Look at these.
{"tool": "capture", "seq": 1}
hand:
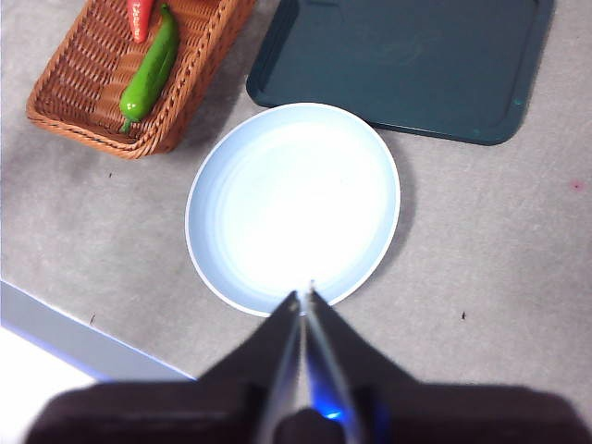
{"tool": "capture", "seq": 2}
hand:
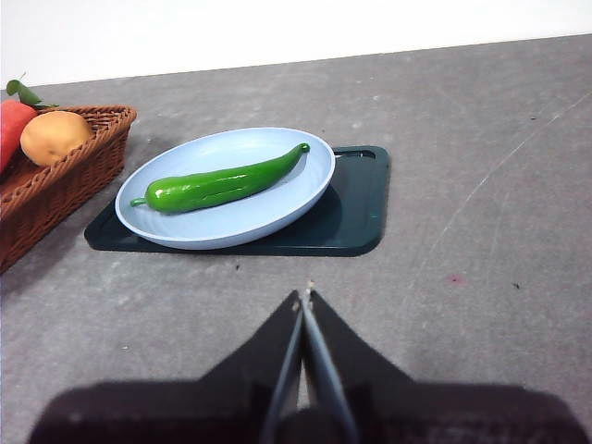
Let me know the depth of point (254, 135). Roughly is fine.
452 mm.
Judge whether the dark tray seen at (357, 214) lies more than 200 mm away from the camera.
Yep.
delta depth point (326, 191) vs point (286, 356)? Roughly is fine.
297 mm.
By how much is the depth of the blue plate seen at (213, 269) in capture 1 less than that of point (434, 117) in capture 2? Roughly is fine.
82 mm.
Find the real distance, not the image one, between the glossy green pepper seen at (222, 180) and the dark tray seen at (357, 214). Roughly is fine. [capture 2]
124 mm.
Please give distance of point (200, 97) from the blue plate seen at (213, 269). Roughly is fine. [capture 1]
190 mm.
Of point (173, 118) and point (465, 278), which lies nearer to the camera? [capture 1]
Point (465, 278).
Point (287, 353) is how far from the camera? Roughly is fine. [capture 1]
93 mm.
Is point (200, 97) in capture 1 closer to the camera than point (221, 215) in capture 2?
Nope.
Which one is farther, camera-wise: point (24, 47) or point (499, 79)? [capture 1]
Point (24, 47).
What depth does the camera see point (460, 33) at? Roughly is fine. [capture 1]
389 mm.
